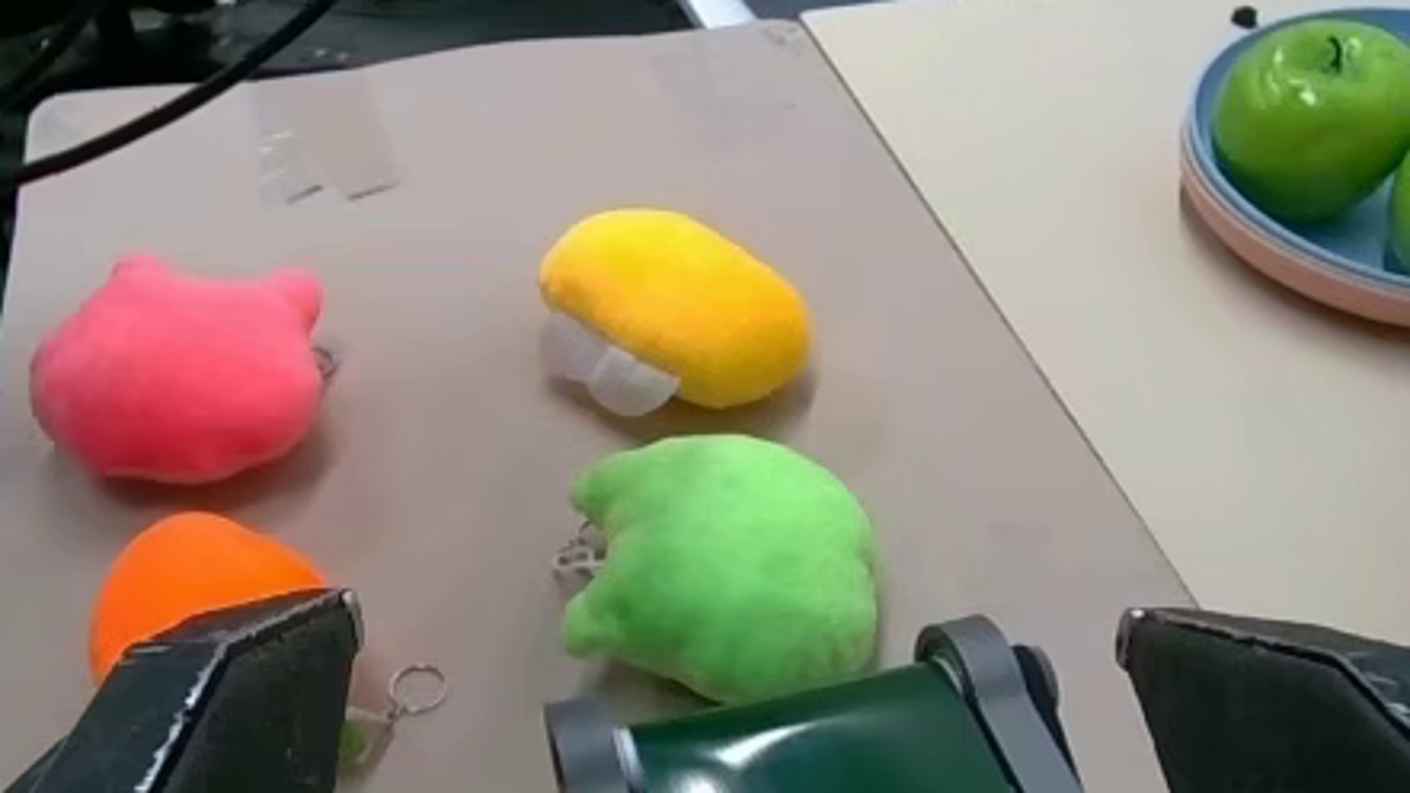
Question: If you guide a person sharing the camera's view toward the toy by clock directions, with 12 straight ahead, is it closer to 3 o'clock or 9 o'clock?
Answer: 9 o'clock

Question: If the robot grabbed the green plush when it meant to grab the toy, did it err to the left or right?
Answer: right

